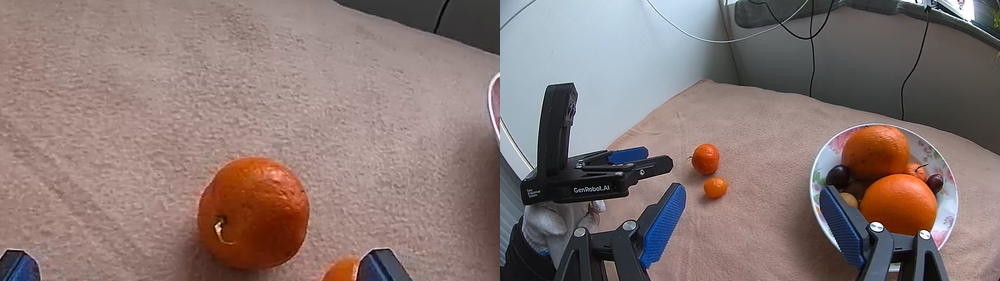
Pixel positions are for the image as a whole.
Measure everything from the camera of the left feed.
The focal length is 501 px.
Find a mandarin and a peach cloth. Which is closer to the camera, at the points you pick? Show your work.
Mandarin: at (254, 213), depth ≈ 16.2 cm
Peach cloth: at (15, 103), depth ≈ 20.3 cm
Compare the depths: 16.2 < 20.3
Closer: mandarin
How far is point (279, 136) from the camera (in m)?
0.23
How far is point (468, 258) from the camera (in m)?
0.21
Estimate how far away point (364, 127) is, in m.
0.25
